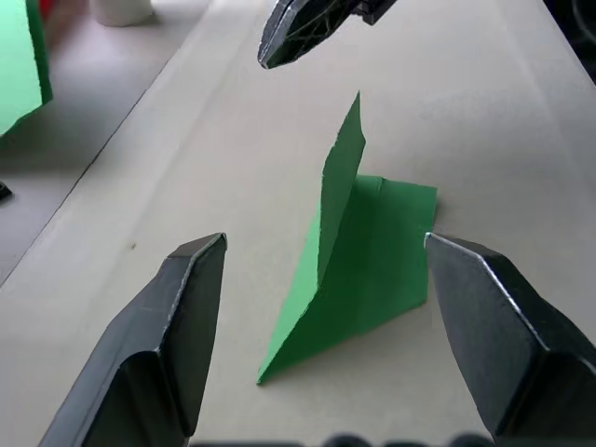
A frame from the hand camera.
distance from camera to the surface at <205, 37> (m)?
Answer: about 0.398 metres
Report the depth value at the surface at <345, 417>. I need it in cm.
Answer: about 16.2 centimetres
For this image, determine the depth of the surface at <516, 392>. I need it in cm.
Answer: about 6.4 centimetres
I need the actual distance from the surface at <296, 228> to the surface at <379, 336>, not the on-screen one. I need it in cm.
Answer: about 8.2 centimetres
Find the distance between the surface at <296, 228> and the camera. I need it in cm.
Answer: about 23.0 centimetres
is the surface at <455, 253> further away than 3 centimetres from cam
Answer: yep
